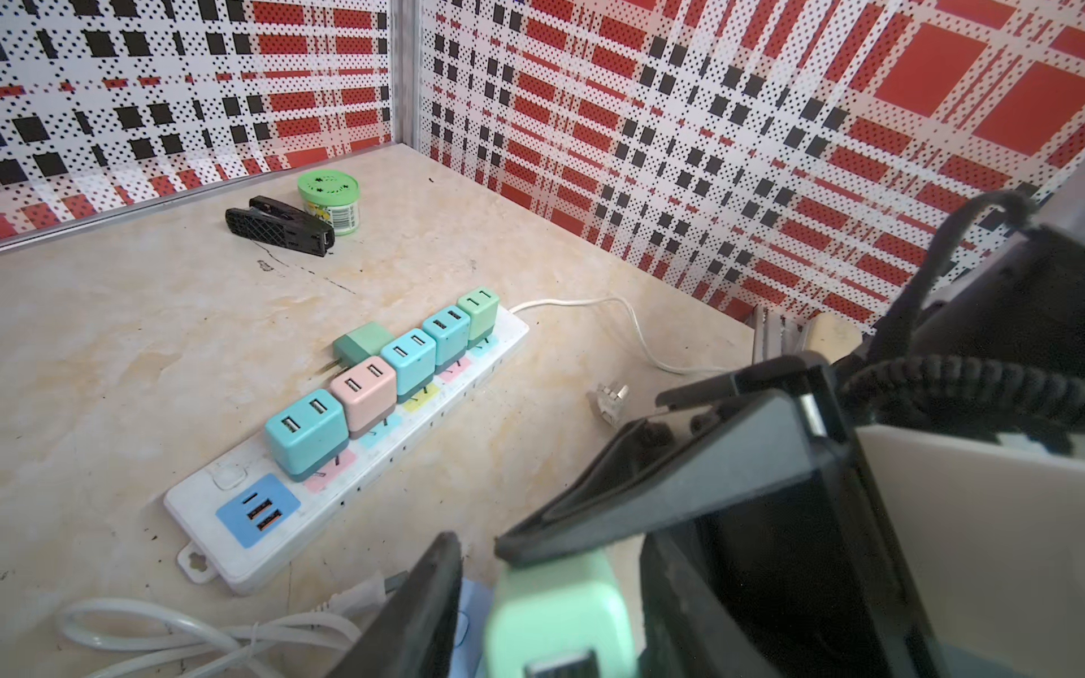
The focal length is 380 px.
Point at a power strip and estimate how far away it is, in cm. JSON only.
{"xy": [216, 554], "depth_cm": 22.3}
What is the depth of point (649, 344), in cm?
50.8
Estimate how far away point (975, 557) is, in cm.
8.7
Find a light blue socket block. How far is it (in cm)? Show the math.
Position in the image: (307, 431)
Edges: (290, 405), (327, 460)
Size in pixels = √((327 − 290)² + (460 − 405)²) = 66 px
True size ≈ 4.4 cm
Depth = focal length × true size / size in pixels = 380 × 4.4 / 66 = 25.3 cm
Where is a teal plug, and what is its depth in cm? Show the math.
Position in the image: (446, 326)
Edges: (442, 309), (457, 360)
Size in pixels = √((457 − 442)² + (360 − 309)²) = 53 px
True size ≈ 4.7 cm
Depth = focal length × true size / size in pixels = 380 × 4.7 / 53 = 33.7 cm
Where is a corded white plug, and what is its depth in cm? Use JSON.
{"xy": [608, 394], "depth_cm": 39.1}
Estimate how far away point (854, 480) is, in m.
0.103
